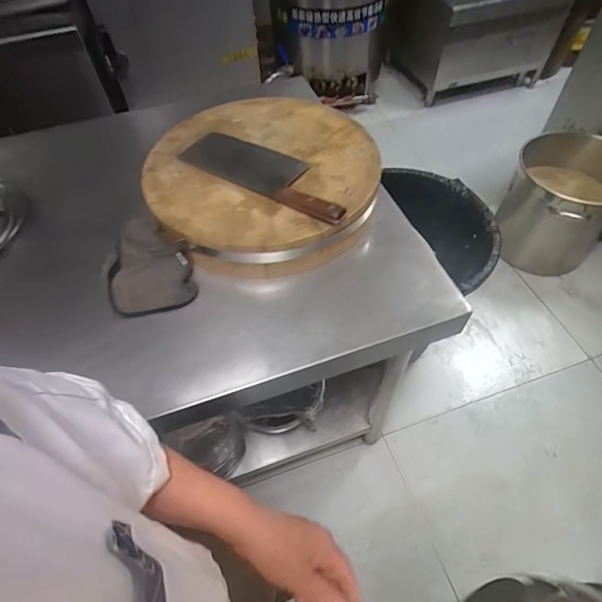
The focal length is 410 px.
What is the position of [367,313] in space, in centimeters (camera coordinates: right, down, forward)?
(10.6, 2.0, 65.2)

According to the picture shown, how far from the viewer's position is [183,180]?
0.740m

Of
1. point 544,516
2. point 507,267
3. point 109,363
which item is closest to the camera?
point 109,363

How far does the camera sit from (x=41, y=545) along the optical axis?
0.628 feet

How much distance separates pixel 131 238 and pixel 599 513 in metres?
1.475

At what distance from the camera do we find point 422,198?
1.333m

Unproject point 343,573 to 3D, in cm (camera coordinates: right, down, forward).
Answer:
(3.8, 24.5, 36.7)

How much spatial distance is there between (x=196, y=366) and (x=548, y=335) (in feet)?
4.781

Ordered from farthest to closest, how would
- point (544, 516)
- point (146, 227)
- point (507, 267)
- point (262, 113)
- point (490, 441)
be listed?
point (507, 267) → point (490, 441) → point (544, 516) → point (262, 113) → point (146, 227)

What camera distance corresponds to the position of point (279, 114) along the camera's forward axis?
2.897ft

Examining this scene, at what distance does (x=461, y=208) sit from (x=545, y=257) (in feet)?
2.668

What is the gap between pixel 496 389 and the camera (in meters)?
1.486

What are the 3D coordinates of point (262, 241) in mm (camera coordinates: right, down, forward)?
(-60, -95, 646)

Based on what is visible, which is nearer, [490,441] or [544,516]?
[544,516]

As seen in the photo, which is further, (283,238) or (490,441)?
(490,441)

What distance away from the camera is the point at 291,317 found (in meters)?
0.650

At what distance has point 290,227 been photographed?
0.658 metres

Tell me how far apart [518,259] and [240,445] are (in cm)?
154.8

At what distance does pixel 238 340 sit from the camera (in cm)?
63.4

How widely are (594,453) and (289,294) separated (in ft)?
4.119

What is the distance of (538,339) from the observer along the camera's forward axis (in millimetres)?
1566

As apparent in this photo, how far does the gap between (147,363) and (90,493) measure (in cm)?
39.2

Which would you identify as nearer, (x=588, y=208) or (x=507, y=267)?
(x=588, y=208)
